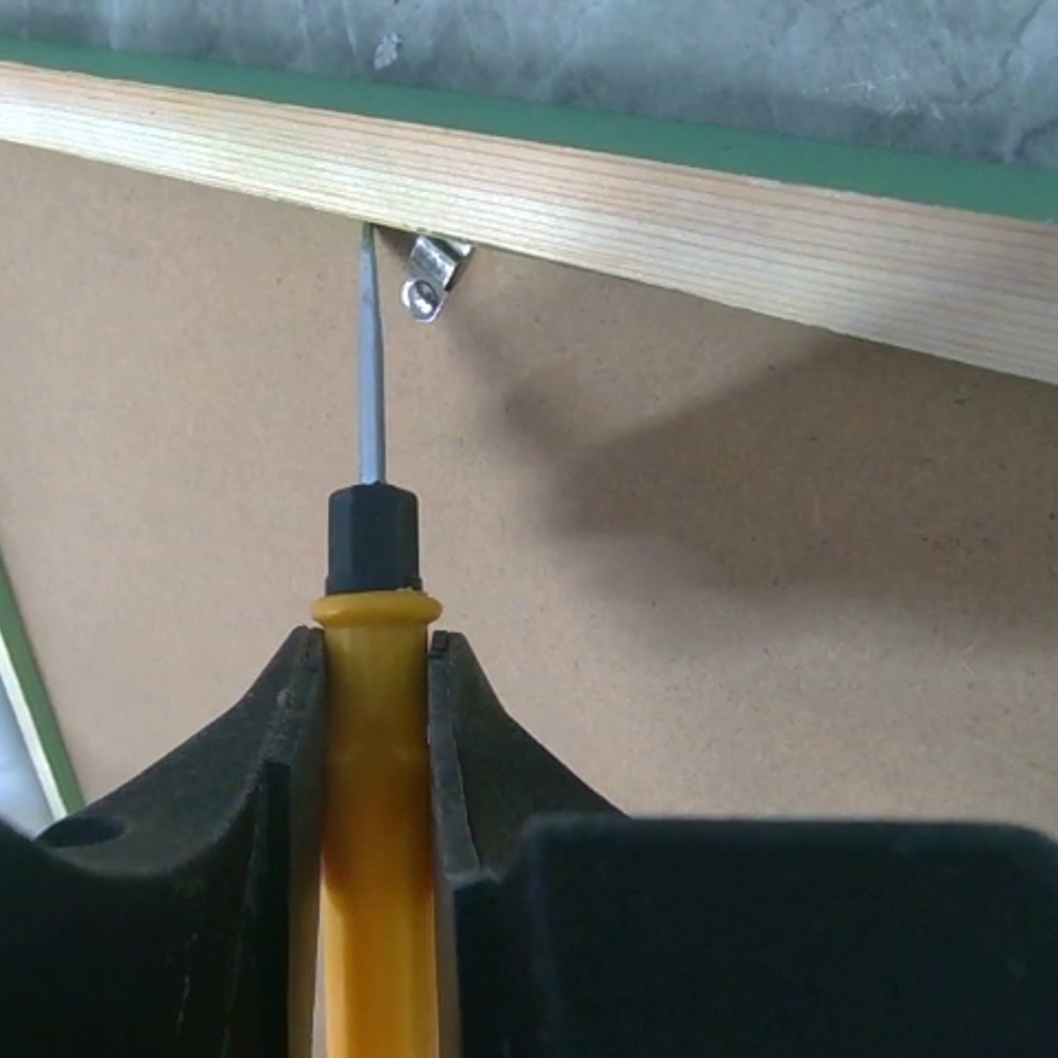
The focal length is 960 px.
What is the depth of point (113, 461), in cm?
25.5
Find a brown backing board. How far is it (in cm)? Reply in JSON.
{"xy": [843, 574], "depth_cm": 13.5}
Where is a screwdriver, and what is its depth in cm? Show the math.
Pixel: (375, 616)
Opposite edges: (325, 641), (426, 641)
Apparent size = 426 - 325 = 101 px
Actual size ≈ 1.4 cm
Distance from the camera = focal length * actual size / apparent size = 960 * 1.4 / 101 = 13.3 cm
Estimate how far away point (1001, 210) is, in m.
0.094
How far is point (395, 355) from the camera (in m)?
0.169
